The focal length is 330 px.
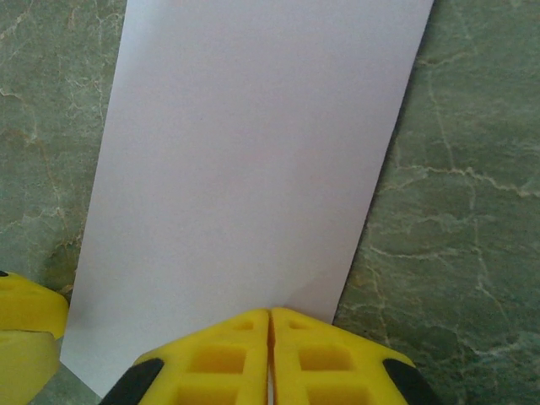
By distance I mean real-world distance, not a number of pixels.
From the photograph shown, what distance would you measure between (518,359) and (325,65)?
78 mm

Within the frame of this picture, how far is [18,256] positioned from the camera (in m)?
0.159

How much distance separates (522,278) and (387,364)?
33 millimetres

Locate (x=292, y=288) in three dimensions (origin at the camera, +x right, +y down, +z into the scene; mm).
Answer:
(5, 24, 90)

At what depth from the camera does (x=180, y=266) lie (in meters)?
0.109

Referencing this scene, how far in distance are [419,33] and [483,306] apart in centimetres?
6.1

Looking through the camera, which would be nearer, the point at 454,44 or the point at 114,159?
the point at 454,44

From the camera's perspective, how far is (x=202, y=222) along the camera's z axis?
0.341 ft

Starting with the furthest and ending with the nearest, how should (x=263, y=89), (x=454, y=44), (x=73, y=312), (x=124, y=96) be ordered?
(x=73, y=312) > (x=124, y=96) > (x=263, y=89) > (x=454, y=44)

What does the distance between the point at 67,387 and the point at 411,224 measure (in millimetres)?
160

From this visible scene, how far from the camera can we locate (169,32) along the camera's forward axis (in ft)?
0.349

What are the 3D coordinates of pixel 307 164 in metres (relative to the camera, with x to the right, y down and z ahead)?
(0.009, -0.009, 0.086)

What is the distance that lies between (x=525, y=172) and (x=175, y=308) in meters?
0.104

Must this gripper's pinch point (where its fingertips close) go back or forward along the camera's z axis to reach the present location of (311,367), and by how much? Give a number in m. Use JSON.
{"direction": "back", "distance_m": 0.020}

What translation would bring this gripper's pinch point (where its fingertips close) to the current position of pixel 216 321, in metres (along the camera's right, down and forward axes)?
(-0.018, 0.003, 0.010)

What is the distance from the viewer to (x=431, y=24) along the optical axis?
7.1cm

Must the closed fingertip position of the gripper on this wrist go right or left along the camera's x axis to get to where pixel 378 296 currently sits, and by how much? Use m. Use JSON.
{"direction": "right", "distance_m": 0.025}

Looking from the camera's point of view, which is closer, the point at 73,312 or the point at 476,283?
the point at 476,283

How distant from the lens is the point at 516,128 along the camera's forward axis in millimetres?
65

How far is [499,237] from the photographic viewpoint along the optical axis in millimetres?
68

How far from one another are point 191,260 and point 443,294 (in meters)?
0.073

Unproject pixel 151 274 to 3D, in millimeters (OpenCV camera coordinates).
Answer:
(-43, 26, 115)

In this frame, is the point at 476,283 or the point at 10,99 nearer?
the point at 476,283

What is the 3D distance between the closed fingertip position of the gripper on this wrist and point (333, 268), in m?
0.025

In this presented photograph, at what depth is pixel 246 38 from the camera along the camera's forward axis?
0.305 ft

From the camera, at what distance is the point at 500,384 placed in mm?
69

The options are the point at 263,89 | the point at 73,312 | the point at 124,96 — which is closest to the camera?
the point at 263,89
